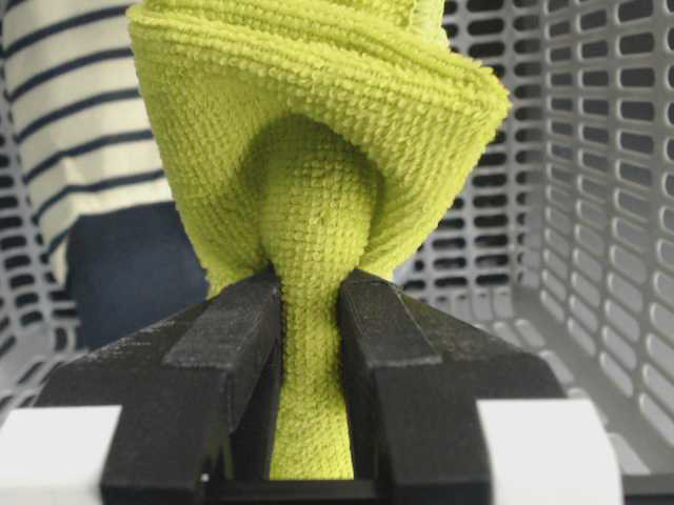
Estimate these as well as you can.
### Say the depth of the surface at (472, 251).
17.5 inches.

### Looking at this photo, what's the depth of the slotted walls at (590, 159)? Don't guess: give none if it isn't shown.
15.2 inches.

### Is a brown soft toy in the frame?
No.

